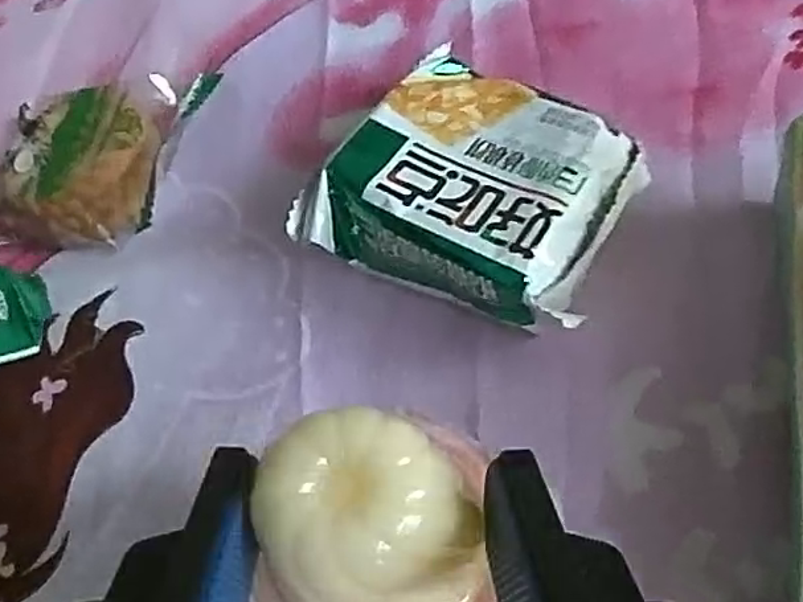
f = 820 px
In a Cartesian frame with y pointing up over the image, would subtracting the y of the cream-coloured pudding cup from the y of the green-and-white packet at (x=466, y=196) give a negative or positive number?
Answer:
positive
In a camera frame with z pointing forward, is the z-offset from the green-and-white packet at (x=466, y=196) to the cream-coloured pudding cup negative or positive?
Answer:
negative
